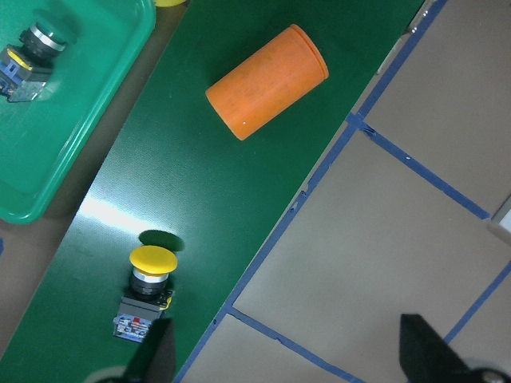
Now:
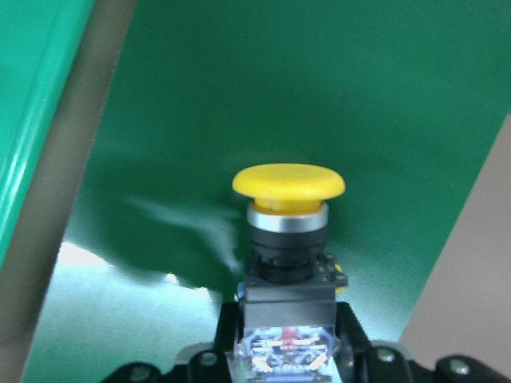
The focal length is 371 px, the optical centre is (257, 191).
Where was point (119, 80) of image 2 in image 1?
[145, 90]
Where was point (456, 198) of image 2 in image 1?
[300, 177]
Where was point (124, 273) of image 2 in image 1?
[131, 179]
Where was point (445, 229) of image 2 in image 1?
[293, 192]
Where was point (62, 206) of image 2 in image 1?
[105, 147]
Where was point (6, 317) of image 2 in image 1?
[62, 203]
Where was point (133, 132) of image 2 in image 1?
[147, 115]
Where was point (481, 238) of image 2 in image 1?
[351, 218]
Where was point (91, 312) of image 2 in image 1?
[112, 195]
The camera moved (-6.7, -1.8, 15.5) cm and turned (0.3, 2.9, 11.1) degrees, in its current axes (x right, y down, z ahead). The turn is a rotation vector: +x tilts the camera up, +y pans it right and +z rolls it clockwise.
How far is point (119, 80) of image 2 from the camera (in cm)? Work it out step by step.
Same point in image 1: (145, 90)
Lens distortion: small
Corrected for the turn = (145, 90) rotated by (-0.3, -2.9, -11.1) degrees = (107, 116)
Disparity in y = 116 − 80 = 36 px
Pixels from centre = 116 − 191 = -75 px
Depth = (focal length × move down − pixels from centre × move ahead) / disparity = (371 × (-1.8) − (-75) × 15.5) / 36 = (-667.8 − (-1162.5)) / 36 = 494.7 / 36 = 13.7 cm
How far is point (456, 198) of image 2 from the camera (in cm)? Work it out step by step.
Same point in image 1: (300, 177)
Lens distortion: small
Corrected for the turn = (300, 177) rotated by (-0.3, -2.9, -11.1) degrees = (278, 173)
Disparity in x = 278 − 456 = -178 px
Pixels from centre = 278 − 257 = 21 px
Depth = (focal length × move right − pixels from centre × move ahead) / disparity = (371 × (-6.7) − 21 × 15.5) / (-178) = (-2485.7 − 325.5) / (-178) = -2811.2 / (-178) = 15.8 cm
